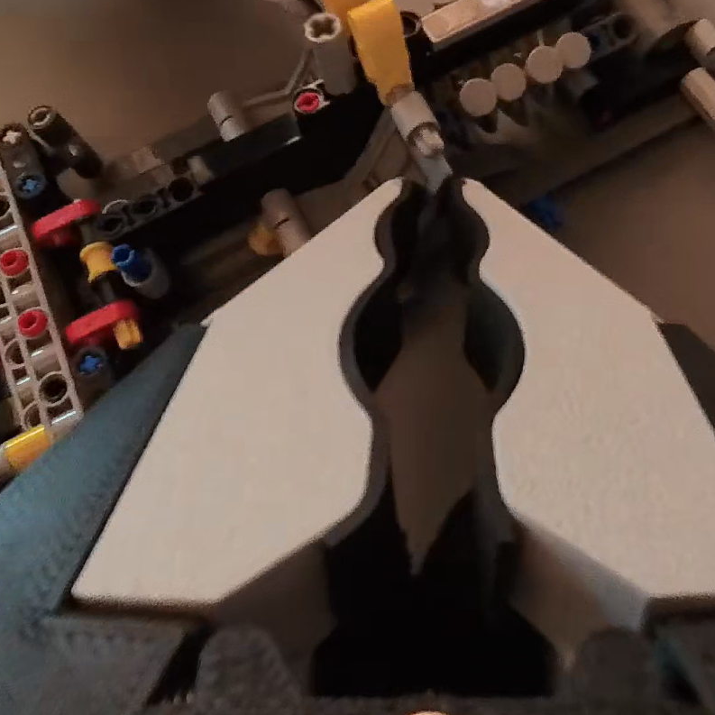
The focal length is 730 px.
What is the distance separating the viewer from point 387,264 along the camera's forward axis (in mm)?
107

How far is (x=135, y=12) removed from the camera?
0.713 feet

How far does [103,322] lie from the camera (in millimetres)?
161

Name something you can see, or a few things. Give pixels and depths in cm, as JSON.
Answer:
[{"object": "yellow connector", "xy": [380, 42], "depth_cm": 13.0}, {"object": "axle", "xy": [417, 137], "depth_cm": 13.6}]

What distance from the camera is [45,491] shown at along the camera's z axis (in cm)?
8.0

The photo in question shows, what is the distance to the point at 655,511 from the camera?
7.1cm

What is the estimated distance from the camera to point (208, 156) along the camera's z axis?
0.16 metres

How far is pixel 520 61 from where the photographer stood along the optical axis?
14.9cm

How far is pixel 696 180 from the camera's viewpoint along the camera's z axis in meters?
0.17

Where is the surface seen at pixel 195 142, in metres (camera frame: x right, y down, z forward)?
(-0.040, -0.057, 0.184)
